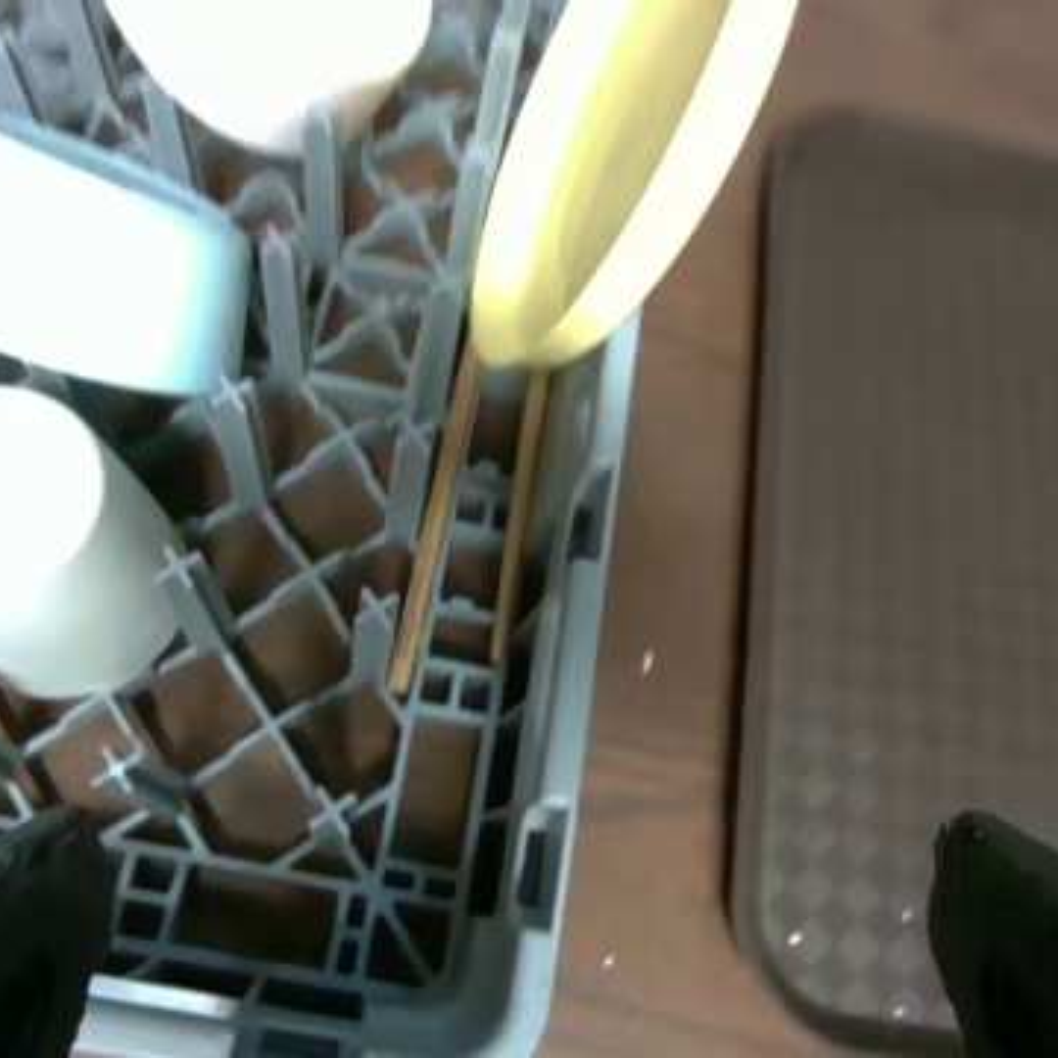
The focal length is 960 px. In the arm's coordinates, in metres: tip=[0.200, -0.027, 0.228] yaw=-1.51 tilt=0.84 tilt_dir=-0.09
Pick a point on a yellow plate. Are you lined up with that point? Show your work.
Yellow plate: at (656, 72)
Where the gripper would land if lowered straight down: (387, 890)
Gap right in the picture: about 0.071 m
Gap up in the picture: about 0.257 m
Picture right, in the arm's axes = (cos(yaw), sin(yaw)) = (cos(-1.51), sin(-1.51)) = (0.061, -0.998)
Picture up, in the arm's axes = (-sin(yaw), cos(yaw)) = (0.998, 0.061)
Move = gap right * picture right + gap up * picture up = 0.071 * (0.061, -0.998) + 0.257 * (0.998, 0.061) = (0.261, -0.055) m
Target = tip + move = (0.200, -0.027) + (0.261, -0.055) = (0.461, -0.082) m
Length of the move = sqrt(0.261^2 + (-0.055)^2) = 0.267 m
Lined up (within 0.02 m)? 0.267 >= 0.02, so no
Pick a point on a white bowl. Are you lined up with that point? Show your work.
White bowl: at (257, 60)
Where the gripper would land if lowered straight down: (387, 890)
Gap right in the picture: about -0.059 m
Gap up in the picture: about 0.242 m
Picture right, in the arm's axes = (cos(yaw), sin(yaw)) = (cos(-1.51), sin(-1.51)) = (0.061, -0.998)
Picture up, in the arm's axes = (-sin(yaw), cos(yaw)) = (0.998, 0.061)
Move = gap right * picture right + gap up * picture up = -0.059 * (0.061, -0.998) + 0.242 * (0.998, 0.061) = (0.238, 0.074) m
Target = tip + move = (0.200, -0.027) + (0.238, 0.074) = (0.438, 0.047) m
Length of the move = sqrt(0.238^2 + 0.074^2) = 0.249 m
Lined up (within 0.02 m)? 0.249 >= 0.02, so no
